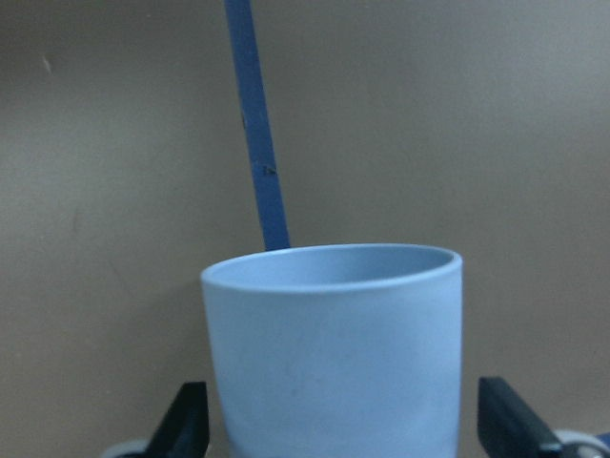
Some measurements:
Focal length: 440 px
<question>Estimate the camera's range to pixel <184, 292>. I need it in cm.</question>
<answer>Estimated at 17.3 centimeters.</answer>
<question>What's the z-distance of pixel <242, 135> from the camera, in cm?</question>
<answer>I'd say 17.7 centimeters.</answer>
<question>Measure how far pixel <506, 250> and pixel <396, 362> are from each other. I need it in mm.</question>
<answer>Around 87 millimeters.</answer>
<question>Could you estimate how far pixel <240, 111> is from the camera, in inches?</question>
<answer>Roughly 7.0 inches from the viewpoint.</answer>
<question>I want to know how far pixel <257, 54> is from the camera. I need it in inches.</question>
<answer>The depth is 7.0 inches.</answer>
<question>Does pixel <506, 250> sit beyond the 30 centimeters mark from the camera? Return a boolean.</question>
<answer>false</answer>
